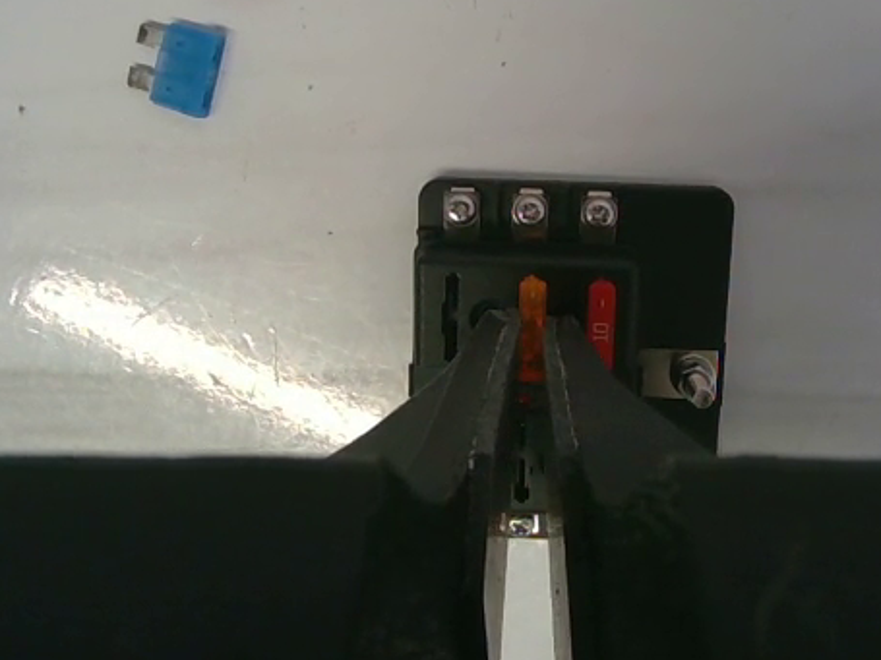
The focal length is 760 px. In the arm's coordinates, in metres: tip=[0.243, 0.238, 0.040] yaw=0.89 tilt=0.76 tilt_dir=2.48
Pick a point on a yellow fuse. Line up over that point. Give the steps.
Yellow fuse: pixel (535, 297)
Spot straight below the gripper: (518, 317)
Gap right in the image ≈ 0.003 m
Gap up in the image ≈ 0.004 m
Image right, in the arm's axes = (cos(yaw), sin(yaw)) = (cos(0.89), sin(0.89)) = (0.629, 0.777)
Image up, in the arm's axes = (-sin(yaw), cos(yaw)) = (-0.777, 0.629)
Move = gap right × image right + gap up × image up = 0.003 × (0.629, 0.777) + 0.004 × (-0.777, 0.629) = (-0.001, 0.005) m
Target = tip + move = (0.243, 0.238) + (-0.001, 0.005) = (0.242, 0.243) m
Distance to move = √((-0.001)² + 0.005²) = 0.005 m
Lined up before moving (within 0.02 m)? 0.005 < 0.02, so yes
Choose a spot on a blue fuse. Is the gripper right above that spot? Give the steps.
Blue fuse: pixel (182, 78)
Spot straight below the gripper: (518, 317)
Gap right in the image ≈ -0.076 m
Gap up in the image ≈ 0.052 m
Image right, in the arm's axes = (cos(yaw), sin(yaw)) = (cos(0.89), sin(0.89)) = (0.629, 0.777)
Image up, in the arm's axes = (-sin(yaw), cos(yaw)) = (-0.777, 0.629)
Move = gap right × image right + gap up × image up = -0.076 × (0.629, 0.777) + 0.052 × (-0.777, 0.629) = (-0.088, -0.026) m
Target = tip + move = (0.243, 0.238) + (-0.088, -0.026) = (0.155, 0.212) m
Distance to move = √((-0.088)² + (-0.026)²) = 0.092 m
Lined up (within 0.02 m)? 0.092 ≥ 0.02, so no
